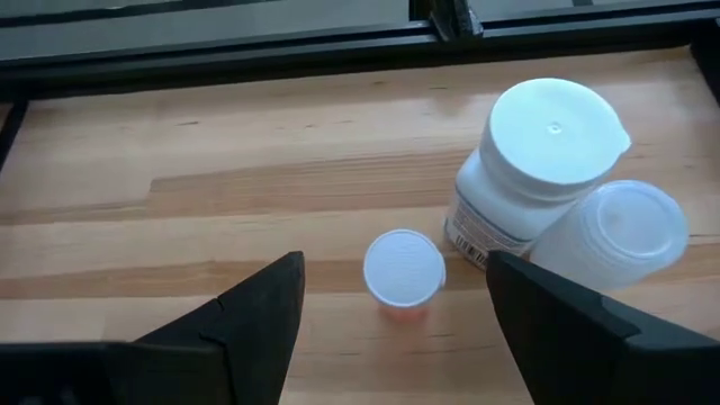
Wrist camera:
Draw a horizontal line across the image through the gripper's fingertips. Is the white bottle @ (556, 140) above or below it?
Above.
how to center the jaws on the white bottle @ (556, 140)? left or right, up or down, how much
Right by 1.8 inches and up by 1.4 inches.
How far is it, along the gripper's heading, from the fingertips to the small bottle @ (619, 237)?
0.5 inches.
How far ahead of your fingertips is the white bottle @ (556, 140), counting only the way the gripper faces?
0.5 inches.
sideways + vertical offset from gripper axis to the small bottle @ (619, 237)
Right by 2.8 inches and up by 0.1 inches.
